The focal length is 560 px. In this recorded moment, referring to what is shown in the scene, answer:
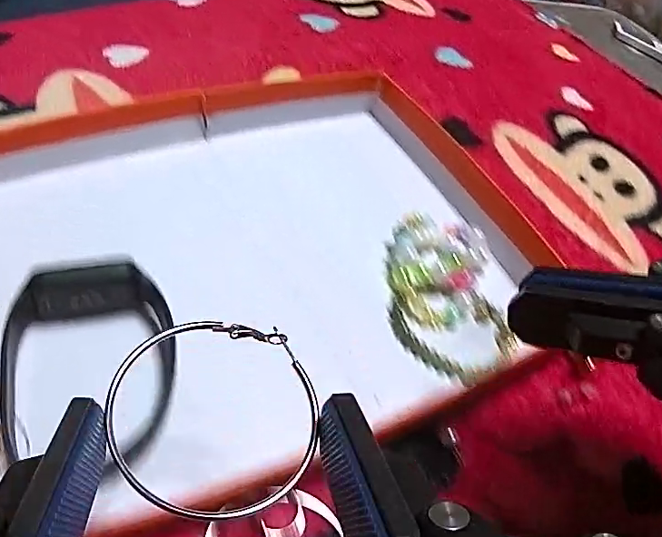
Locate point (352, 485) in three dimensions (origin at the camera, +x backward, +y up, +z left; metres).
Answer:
(-0.100, -0.041, -0.005)

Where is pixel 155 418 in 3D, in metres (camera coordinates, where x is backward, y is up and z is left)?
(-0.185, -0.053, 0.060)

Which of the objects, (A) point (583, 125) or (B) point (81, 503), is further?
(A) point (583, 125)

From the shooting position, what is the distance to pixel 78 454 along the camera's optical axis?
0.313 feet

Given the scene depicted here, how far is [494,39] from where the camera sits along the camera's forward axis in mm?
484

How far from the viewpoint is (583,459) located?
222 mm

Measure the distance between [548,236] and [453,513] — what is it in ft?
0.866

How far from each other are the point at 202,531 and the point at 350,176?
0.650 ft

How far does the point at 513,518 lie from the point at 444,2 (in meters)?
0.496

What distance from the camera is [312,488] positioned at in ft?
0.615

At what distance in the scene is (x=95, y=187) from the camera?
25.5 centimetres

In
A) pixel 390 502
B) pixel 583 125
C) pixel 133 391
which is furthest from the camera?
pixel 583 125

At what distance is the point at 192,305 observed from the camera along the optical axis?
0.737ft

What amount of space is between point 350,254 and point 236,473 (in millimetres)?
118

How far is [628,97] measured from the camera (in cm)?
47.6

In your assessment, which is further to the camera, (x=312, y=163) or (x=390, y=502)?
(x=312, y=163)

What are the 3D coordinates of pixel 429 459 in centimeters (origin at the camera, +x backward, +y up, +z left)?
(-20.7, -7.3, -4.1)

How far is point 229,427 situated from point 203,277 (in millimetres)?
71

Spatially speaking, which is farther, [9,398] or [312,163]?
[312,163]

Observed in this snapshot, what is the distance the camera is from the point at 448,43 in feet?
1.482

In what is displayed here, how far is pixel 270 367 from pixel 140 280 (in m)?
0.061

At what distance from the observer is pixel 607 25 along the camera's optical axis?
657mm

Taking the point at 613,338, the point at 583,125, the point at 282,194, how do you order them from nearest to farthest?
the point at 613,338 → the point at 282,194 → the point at 583,125
